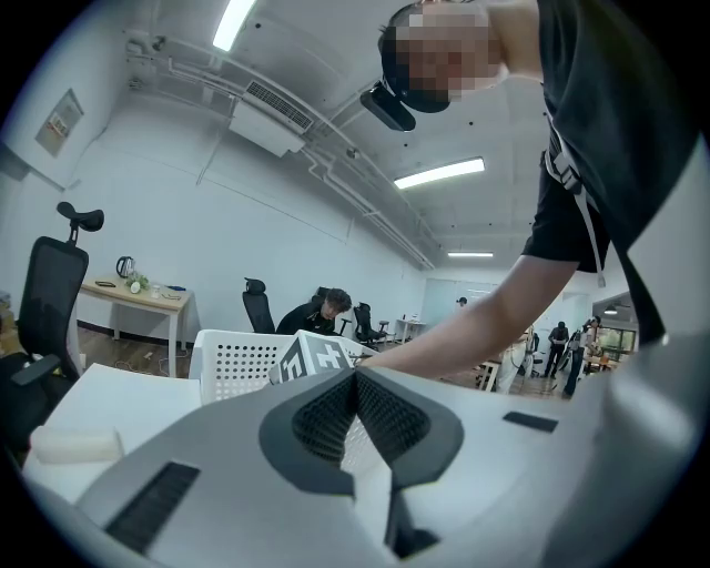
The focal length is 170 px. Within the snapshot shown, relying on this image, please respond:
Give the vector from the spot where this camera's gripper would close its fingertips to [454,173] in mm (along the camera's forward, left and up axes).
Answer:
(1594, -1249, 1440)

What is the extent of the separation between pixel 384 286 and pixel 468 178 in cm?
318.6

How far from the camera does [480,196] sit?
9.596 ft

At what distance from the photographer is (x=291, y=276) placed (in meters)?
2.676

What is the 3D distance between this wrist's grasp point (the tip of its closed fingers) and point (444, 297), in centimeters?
597.6

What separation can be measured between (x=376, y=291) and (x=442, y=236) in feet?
8.843

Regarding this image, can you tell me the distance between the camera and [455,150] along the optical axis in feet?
6.828

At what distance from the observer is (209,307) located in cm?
182.5

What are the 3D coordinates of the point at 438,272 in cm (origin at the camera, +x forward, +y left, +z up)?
(557.5, -299.4, 39.0)

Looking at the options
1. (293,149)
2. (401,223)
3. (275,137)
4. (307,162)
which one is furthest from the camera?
(401,223)

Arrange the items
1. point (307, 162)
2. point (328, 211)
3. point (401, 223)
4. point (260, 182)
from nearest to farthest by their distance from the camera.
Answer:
point (260, 182)
point (307, 162)
point (328, 211)
point (401, 223)

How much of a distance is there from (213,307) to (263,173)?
6.868 ft

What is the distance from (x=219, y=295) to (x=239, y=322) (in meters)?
0.492

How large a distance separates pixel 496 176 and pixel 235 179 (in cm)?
439.0

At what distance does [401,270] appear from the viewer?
16.308 ft

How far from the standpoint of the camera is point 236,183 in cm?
186.1

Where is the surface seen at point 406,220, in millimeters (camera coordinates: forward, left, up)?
(4373, -1445, 1757)

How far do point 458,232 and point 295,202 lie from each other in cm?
438.4

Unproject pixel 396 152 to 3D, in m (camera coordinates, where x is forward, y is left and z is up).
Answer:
(2.478, -0.745, 2.323)

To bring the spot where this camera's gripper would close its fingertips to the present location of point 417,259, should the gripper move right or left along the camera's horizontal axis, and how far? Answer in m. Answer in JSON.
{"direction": "right", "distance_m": 2.032}

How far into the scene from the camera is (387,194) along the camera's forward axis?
3.570 m

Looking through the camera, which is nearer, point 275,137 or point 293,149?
point 275,137

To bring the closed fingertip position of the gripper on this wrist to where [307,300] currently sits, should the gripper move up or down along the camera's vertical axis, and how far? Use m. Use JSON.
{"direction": "down", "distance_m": 0.250}

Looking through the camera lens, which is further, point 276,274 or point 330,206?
point 330,206

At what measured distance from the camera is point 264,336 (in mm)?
327

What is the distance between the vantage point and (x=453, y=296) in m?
5.075

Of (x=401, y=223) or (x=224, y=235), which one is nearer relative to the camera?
(x=224, y=235)
